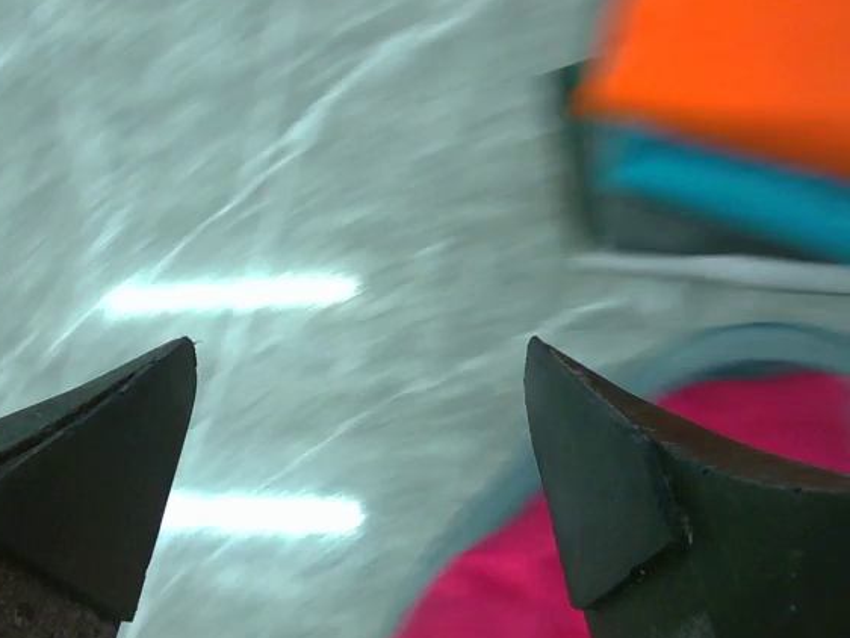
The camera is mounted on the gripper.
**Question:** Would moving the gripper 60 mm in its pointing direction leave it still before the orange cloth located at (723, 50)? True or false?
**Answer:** true

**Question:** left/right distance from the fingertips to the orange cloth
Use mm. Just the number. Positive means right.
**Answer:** +129

